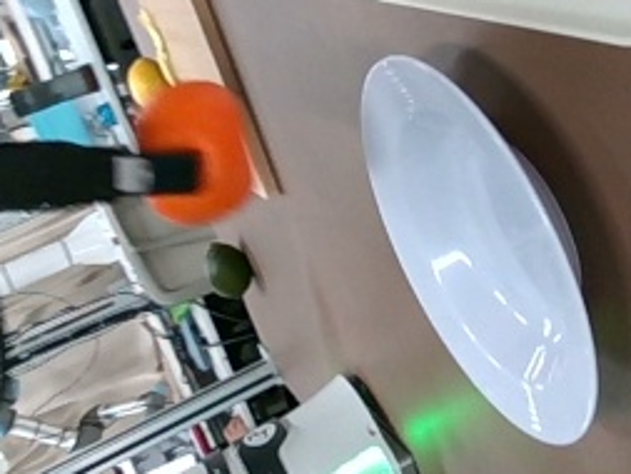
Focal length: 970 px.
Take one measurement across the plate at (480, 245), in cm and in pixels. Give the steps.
Physical size ≈ 20.9 cm
Opposite edges: (390, 58), (580, 438)
Size in pixels = √((580 − 390)² + (438 − 58)²) = 425 px
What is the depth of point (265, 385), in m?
1.701
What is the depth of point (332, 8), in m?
0.638
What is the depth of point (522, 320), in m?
0.534
